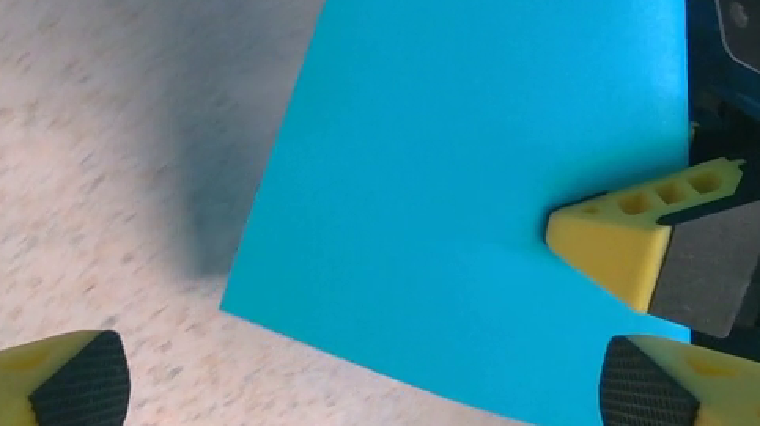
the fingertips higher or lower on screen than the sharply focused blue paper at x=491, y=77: lower
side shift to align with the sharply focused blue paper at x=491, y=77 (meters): right: 0.04
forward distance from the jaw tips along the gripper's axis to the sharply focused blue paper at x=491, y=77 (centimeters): 12
